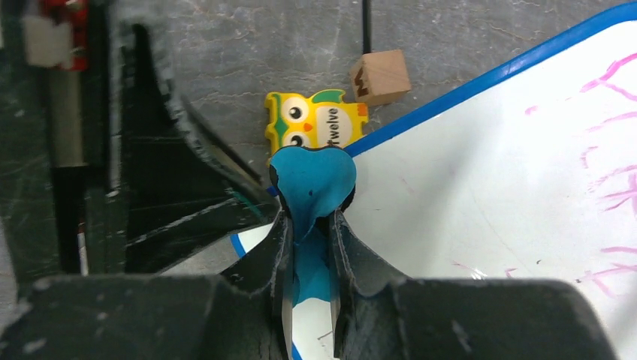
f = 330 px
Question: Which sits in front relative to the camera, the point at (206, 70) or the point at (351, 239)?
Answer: the point at (351, 239)

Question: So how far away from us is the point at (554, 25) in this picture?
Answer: around 30.0 centimeters

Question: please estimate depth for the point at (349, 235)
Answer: around 11.3 centimeters

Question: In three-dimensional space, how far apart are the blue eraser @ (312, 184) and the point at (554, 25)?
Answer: around 31.5 centimeters

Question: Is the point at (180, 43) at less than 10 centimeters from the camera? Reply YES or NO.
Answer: NO

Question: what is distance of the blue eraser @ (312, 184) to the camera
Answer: around 13.4 centimeters

